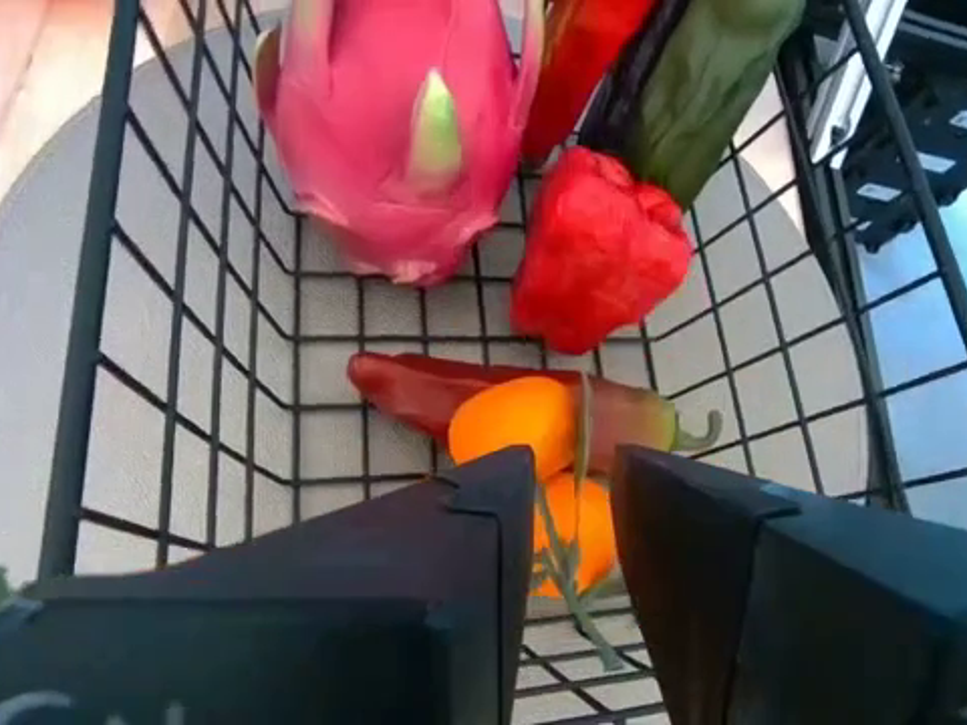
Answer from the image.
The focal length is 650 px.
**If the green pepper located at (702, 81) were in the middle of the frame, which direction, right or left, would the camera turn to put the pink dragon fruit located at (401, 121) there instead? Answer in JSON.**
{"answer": "left"}

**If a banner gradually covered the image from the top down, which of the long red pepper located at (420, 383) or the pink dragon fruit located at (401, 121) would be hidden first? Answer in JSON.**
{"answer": "the pink dragon fruit"}

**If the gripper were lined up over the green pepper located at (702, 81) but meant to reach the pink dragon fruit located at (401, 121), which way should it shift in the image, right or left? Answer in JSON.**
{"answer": "left"}

